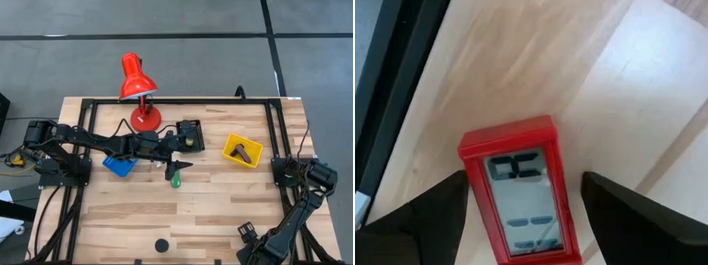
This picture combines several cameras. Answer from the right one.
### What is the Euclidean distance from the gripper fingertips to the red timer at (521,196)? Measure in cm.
2.0 centimetres

